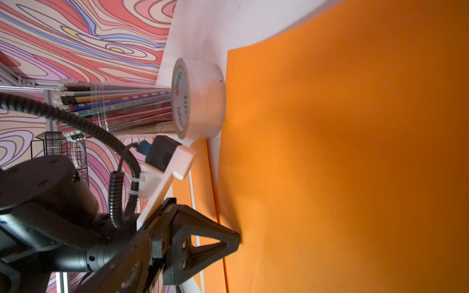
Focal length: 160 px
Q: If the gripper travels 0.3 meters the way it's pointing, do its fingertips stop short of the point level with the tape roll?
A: No
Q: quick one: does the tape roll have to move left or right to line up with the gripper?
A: Right
